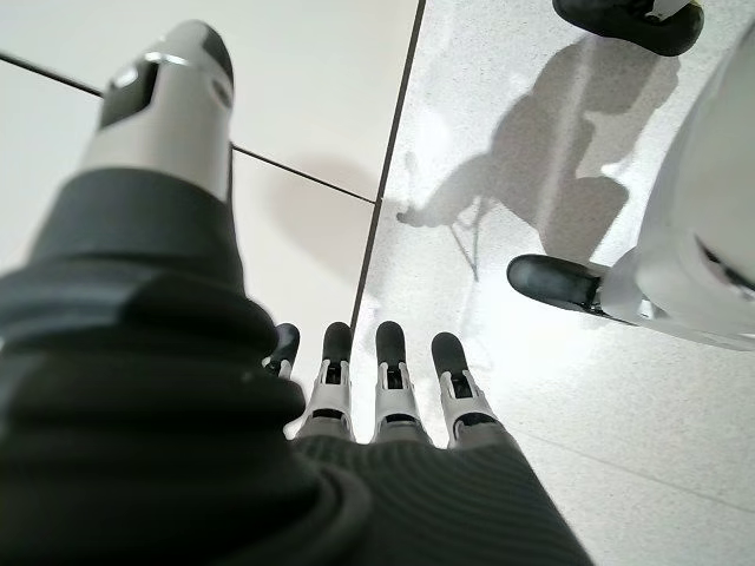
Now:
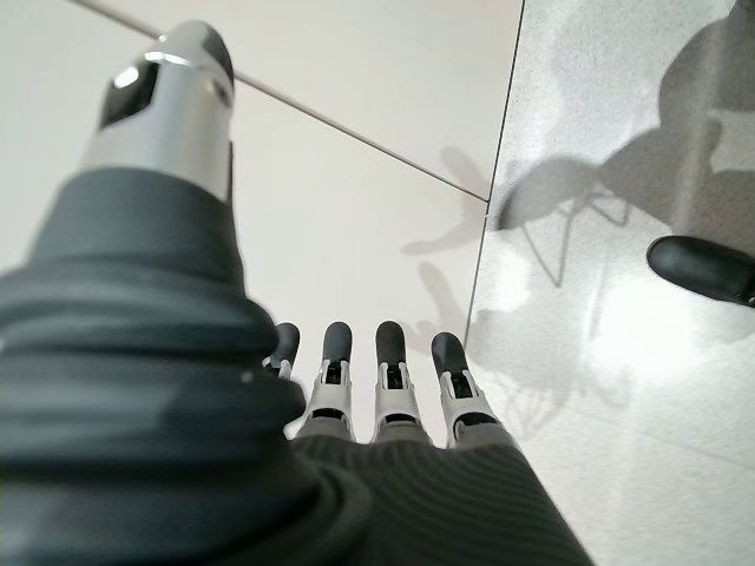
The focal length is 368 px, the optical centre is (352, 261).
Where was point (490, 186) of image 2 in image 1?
[377, 188]
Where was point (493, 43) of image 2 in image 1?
[383, 41]
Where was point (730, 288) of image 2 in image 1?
[575, 298]
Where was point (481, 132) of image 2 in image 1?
[370, 133]
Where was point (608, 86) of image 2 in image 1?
[490, 102]
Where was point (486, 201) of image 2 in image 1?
[373, 202]
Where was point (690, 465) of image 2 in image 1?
[535, 452]
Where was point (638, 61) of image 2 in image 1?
[517, 81]
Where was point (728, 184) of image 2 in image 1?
[579, 204]
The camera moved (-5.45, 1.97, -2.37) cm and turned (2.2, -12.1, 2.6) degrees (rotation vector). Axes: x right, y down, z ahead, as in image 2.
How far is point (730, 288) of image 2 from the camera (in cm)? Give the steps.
Same point in image 1: (575, 298)
Lens distortion: too large to triangulate
Estimated depth ≈ 47.8 cm
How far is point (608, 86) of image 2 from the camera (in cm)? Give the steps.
Same point in image 1: (490, 102)
Lens distortion: too large to triangulate
Estimated depth ≈ 56.8 cm
